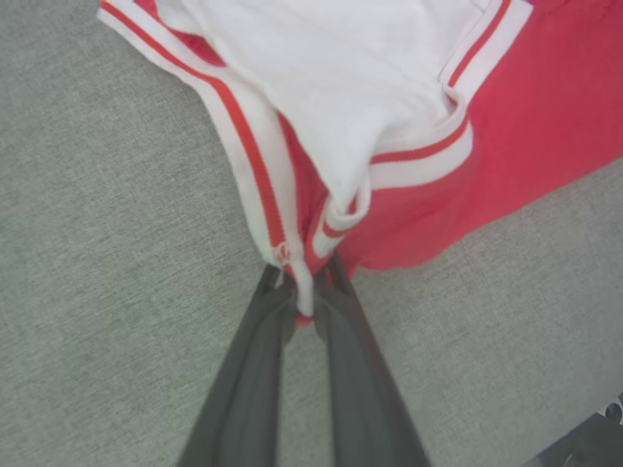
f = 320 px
> I'm wondering how far the point at <577, 49> is from the T-shirt seen at <551, 97>. (in cm) Say it as you would aloud.
Three centimetres.
> What's the range from the camera to the T-shirt seen at <551, 97>? (in cm) Say it as you would aloud.
Fourteen centimetres.
> What's the range from the camera to the point at <113, 395>? (in cm) Say it as you would aloud.
Fourteen centimetres.
> Q: distance between the point at <89, 390> and the point at <177, 305>? (in cm) Say it as you would aloud.
Five centimetres.
